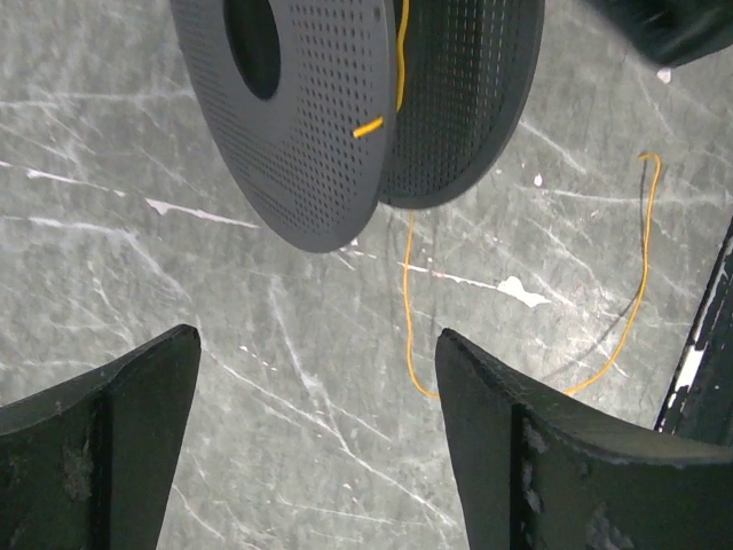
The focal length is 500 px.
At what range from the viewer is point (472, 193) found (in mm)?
375

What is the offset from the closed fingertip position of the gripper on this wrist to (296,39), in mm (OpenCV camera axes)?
(-10, -103, 27)

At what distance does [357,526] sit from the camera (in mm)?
417

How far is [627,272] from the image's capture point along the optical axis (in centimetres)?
37.1

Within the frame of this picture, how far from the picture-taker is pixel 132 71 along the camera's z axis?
1.273 feet

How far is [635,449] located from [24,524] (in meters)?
0.081

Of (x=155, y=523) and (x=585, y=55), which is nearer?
(x=155, y=523)

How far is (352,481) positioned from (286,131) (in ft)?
1.022

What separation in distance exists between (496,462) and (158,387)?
76mm

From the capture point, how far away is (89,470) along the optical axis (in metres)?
0.081

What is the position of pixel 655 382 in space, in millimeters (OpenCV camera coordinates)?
(215, 80, 379)

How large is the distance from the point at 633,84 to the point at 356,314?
0.258 m

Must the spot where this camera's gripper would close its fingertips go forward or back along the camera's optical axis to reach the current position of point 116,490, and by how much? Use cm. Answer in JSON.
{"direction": "back", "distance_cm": 5.8}

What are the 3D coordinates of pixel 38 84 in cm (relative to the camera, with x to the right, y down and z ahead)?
(-27.6, -16.1, 39.7)

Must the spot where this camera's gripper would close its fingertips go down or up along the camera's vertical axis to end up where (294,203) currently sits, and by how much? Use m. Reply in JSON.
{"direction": "up", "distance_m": 0.052}

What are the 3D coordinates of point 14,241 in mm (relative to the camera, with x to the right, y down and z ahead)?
(-312, -30, 416)

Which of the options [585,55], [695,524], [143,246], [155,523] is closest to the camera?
[695,524]

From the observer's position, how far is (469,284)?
38.3cm

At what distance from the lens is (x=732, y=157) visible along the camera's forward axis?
355 millimetres

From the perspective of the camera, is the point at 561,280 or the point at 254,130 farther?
the point at 561,280

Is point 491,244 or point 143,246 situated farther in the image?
point 143,246

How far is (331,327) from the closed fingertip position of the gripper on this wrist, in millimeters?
251

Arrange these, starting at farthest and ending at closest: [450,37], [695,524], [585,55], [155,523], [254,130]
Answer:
[585,55]
[254,130]
[450,37]
[155,523]
[695,524]

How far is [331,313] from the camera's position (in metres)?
0.396

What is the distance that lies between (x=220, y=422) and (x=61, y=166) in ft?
0.845

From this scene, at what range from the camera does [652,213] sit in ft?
1.197

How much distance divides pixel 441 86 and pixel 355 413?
273 mm
